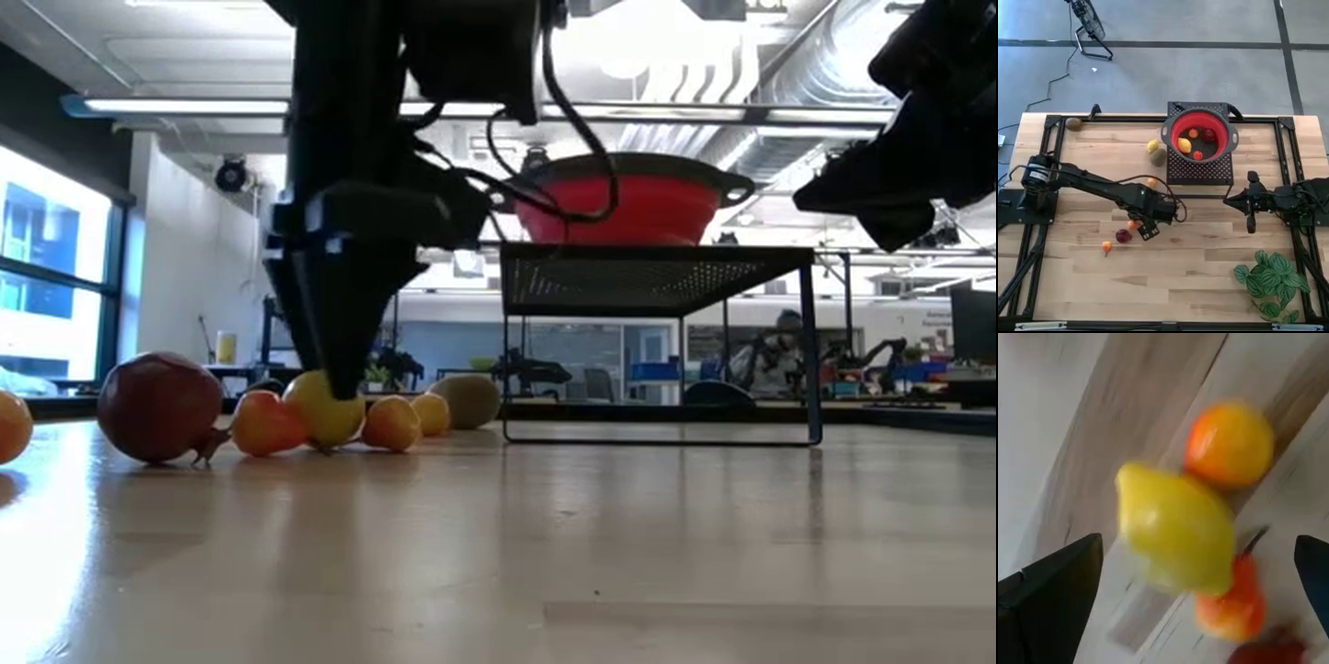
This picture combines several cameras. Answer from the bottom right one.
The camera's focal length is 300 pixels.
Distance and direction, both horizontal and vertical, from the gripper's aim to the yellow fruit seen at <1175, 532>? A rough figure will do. 9mm to the left / 8mm up
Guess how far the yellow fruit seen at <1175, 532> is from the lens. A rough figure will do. 109mm
